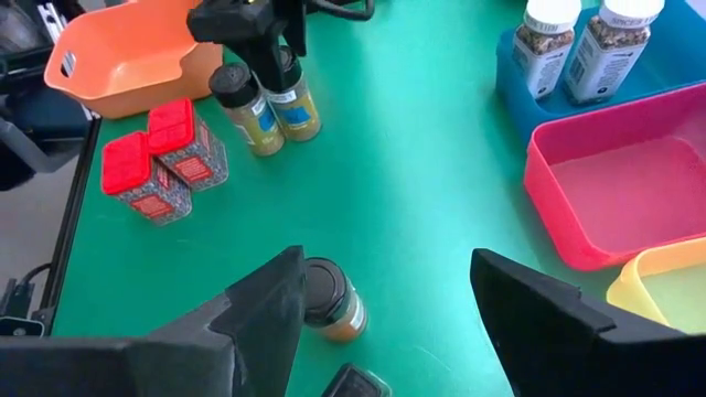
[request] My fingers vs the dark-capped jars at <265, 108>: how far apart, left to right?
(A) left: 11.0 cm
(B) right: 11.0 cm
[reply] A
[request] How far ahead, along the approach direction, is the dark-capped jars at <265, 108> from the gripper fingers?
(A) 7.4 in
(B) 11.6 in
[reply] B
